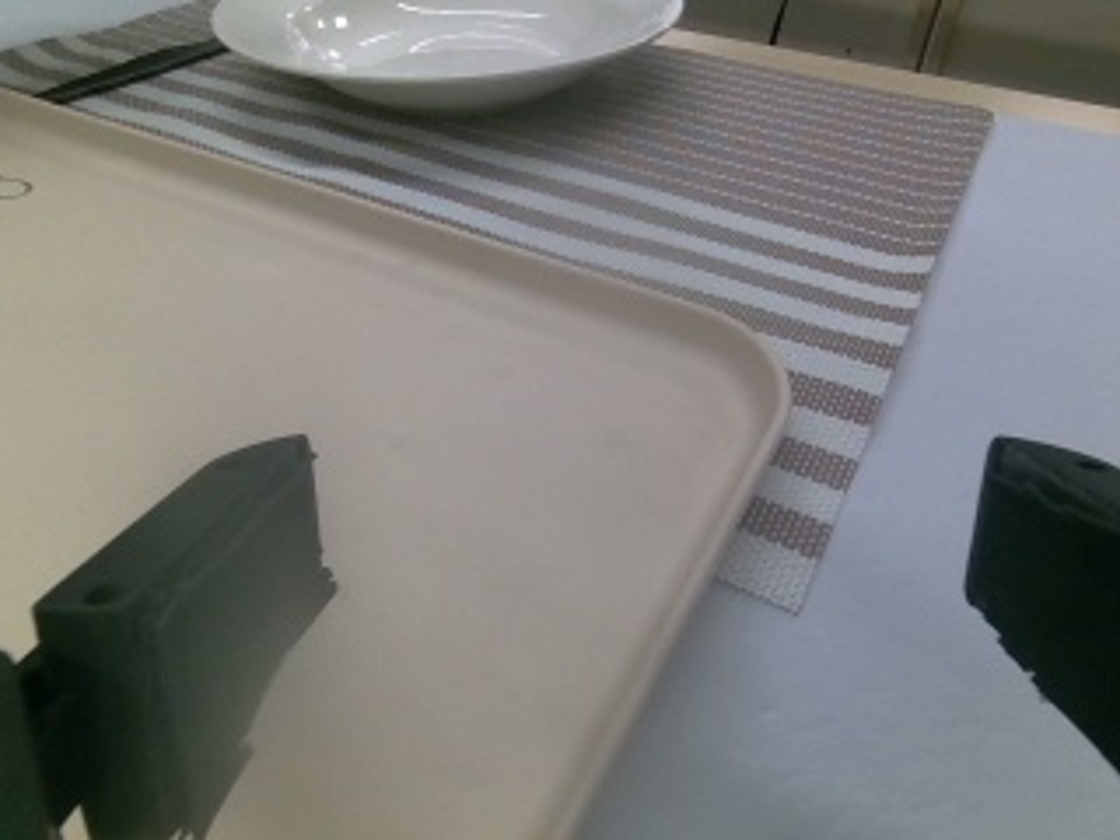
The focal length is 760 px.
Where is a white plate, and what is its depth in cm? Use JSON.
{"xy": [435, 43], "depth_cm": 38.8}
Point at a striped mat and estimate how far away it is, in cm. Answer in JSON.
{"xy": [813, 194], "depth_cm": 27.9}
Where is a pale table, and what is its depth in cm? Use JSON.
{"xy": [1093, 316], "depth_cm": 22.9}
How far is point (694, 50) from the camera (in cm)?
38.3
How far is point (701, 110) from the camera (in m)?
0.332
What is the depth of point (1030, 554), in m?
0.082
